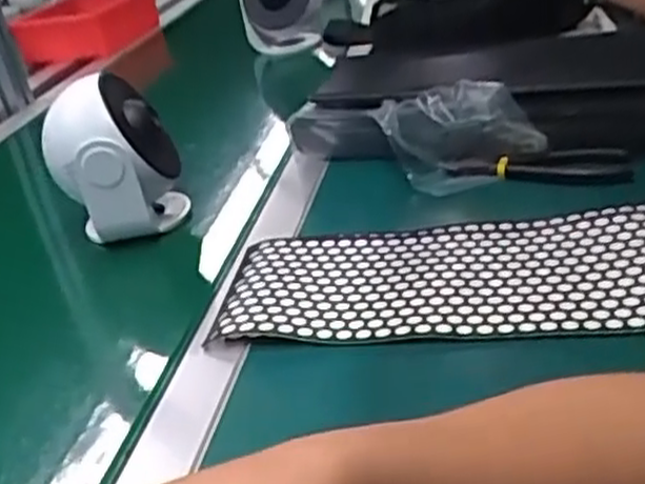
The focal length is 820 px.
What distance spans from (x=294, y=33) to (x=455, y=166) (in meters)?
0.62

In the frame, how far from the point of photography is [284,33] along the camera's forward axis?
125.6cm

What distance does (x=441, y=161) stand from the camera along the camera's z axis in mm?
733

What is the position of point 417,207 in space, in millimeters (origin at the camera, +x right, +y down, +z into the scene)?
(78, -28, 672)

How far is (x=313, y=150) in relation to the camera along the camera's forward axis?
0.78 m

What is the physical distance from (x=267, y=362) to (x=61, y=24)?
3.650ft

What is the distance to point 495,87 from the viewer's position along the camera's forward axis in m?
0.68

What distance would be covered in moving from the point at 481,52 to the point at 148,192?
1.309ft

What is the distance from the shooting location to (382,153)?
30.02 inches

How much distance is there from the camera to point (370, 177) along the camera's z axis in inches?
29.67

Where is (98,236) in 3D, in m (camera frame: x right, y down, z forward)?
(-0.188, -0.005, 0.695)

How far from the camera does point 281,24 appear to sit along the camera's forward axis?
1.24 m

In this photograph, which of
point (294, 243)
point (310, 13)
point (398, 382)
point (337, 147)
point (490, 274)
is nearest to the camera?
point (398, 382)

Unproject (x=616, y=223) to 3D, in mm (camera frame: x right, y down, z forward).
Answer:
(206, -13, 567)

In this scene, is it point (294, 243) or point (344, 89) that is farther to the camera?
point (344, 89)

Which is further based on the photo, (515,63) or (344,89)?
(515,63)

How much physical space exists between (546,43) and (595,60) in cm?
8.2

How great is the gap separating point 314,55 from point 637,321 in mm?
868

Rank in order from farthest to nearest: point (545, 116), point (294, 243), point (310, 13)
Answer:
point (310, 13), point (545, 116), point (294, 243)

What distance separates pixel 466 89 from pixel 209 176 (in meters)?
0.27

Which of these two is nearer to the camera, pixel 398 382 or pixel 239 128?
pixel 398 382

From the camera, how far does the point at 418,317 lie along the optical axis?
0.51 metres

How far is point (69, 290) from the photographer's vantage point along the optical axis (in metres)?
1.19
